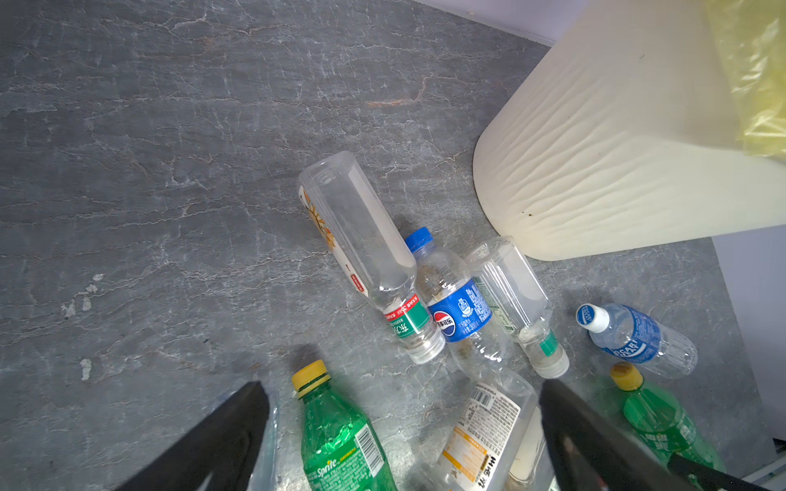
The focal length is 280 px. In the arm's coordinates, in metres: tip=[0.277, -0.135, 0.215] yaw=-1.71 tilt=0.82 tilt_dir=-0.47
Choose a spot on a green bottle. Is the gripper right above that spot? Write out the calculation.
Green bottle: pixel (345, 461)
Spot straight below the gripper: (328, 357)
Gap right in the image ≈ 0.011 m
Gap up in the image ≈ -0.067 m
Image right, in the arm's axes = (cos(yaw), sin(yaw)) = (cos(-1.71), sin(-1.71)) = (-0.139, -0.990)
Image up, in the arm's axes = (-sin(yaw), cos(yaw)) = (0.990, -0.139)
Move = gap right × image right + gap up × image up = 0.011 × (-0.139, -0.990) + (-0.067) × (0.990, -0.139) = (-0.068, -0.002) m
New position = tip + move = (0.277, -0.135) + (-0.068, -0.002) = (0.209, -0.137) m
Distance to move = √((-0.068)² + (-0.002)²) = 0.068 m
Lined up (within 0.02 m)? 0.068 ≥ 0.02, so no
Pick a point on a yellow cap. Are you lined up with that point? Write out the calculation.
Yellow cap: pixel (626, 375)
Spot straight below the gripper: (328, 357)
Gap right in the image ≈ 0.365 m
Gap up in the image ≈ -0.029 m
Image right, in the arm's axes = (cos(yaw), sin(yaw)) = (cos(-1.71), sin(-1.71)) = (-0.139, -0.990)
Image up, in the arm's axes = (-sin(yaw), cos(yaw)) = (0.990, -0.139)
Move = gap right × image right + gap up × image up = 0.365 × (-0.139, -0.990) + (-0.029) × (0.990, -0.139) = (-0.079, -0.357) m
New position = tip + move = (0.277, -0.135) + (-0.079, -0.357) = (0.198, -0.492) m
Distance to move = √((-0.079)² + (-0.357)²) = 0.366 m
Lined up (within 0.02 m)? 0.366 ≥ 0.02, so no
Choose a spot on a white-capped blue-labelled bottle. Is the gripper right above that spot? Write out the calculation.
White-capped blue-labelled bottle: pixel (629, 334)
Spot straight below the gripper: (328, 357)
Gap right in the image ≈ 0.352 m
Gap up in the image ≈ 0.018 m
Image right, in the arm's axes = (cos(yaw), sin(yaw)) = (cos(-1.71), sin(-1.71)) = (-0.139, -0.990)
Image up, in the arm's axes = (-sin(yaw), cos(yaw)) = (0.990, -0.139)
Move = gap right × image right + gap up × image up = 0.352 × (-0.139, -0.990) + 0.018 × (0.990, -0.139) = (-0.031, -0.351) m
New position = tip + move = (0.277, -0.135) + (-0.031, -0.351) = (0.246, -0.486) m
Distance to move = √((-0.031)² + (-0.351)²) = 0.352 m
Lined up (within 0.02 m)? 0.352 ≥ 0.02, so no
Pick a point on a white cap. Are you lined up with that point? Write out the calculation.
White cap: pixel (593, 319)
Spot straight below the gripper: (328, 357)
Gap right in the image ≈ 0.316 m
Gap up in the image ≈ 0.035 m
Image right, in the arm's axes = (cos(yaw), sin(yaw)) = (cos(-1.71), sin(-1.71)) = (-0.139, -0.990)
Image up, in the arm's axes = (-sin(yaw), cos(yaw)) = (0.990, -0.139)
Move = gap right × image right + gap up × image up = 0.316 × (-0.139, -0.990) + 0.035 × (0.990, -0.139) = (-0.009, -0.318) m
New position = tip + move = (0.277, -0.135) + (-0.009, -0.318) = (0.268, -0.453) m
Distance to move = √((-0.009)² + (-0.318)²) = 0.318 m
Lined up (within 0.02 m)? 0.318 ≥ 0.02, so no
